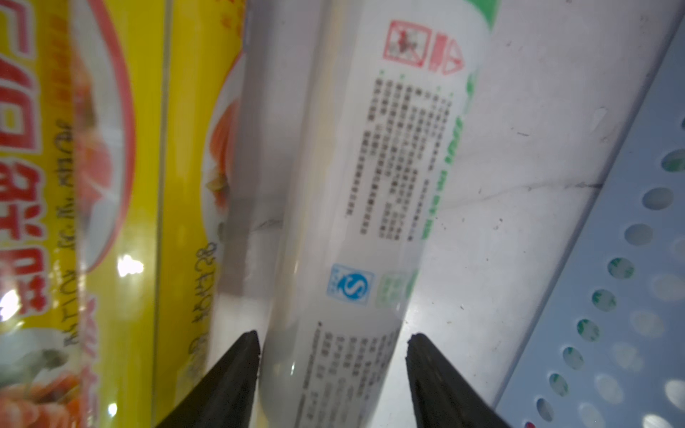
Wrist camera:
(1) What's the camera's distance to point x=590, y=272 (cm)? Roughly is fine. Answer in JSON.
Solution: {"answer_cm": 11}
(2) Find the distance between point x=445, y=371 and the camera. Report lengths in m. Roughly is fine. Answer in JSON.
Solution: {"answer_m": 0.07}
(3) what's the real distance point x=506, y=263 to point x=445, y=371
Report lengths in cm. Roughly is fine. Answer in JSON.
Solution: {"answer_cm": 8}
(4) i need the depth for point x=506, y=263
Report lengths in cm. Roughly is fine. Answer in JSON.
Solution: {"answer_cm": 12}
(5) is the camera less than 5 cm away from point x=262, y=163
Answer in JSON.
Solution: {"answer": false}
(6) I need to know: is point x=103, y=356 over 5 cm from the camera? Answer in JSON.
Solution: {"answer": true}
